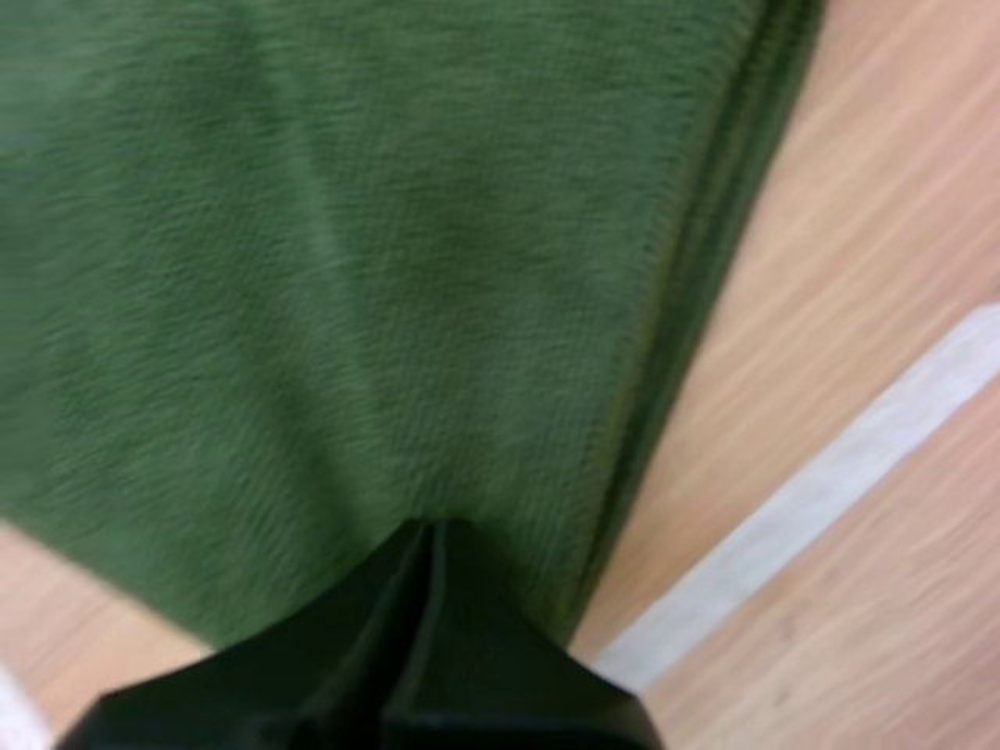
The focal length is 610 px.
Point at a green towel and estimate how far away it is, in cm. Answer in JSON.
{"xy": [366, 266], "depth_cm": 12.8}
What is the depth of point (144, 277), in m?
0.135
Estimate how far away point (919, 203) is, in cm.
12.6
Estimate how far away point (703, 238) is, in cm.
12.6
